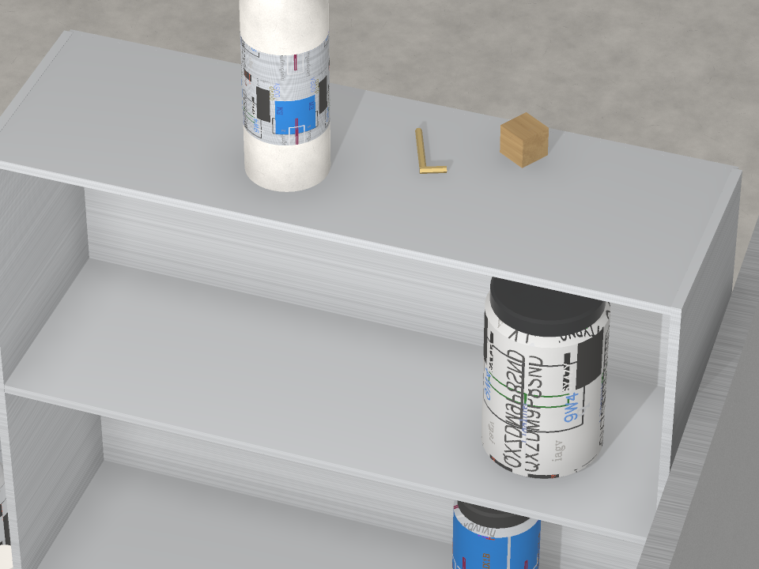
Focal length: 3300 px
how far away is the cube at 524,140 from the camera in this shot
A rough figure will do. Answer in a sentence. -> From the lens, the cube at 524,140 is about 7 feet away.
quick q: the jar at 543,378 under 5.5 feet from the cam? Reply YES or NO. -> NO.
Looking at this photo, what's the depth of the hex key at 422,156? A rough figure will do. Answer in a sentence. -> From the lens, the hex key at 422,156 is about 8 feet away.
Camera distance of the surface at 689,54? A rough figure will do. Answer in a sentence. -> The depth of the surface at 689,54 is 17 feet.
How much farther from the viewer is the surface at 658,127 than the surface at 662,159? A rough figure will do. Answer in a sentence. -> Seen from the camera, the surface at 658,127 lies further off than the surface at 662,159 by about 9 feet.
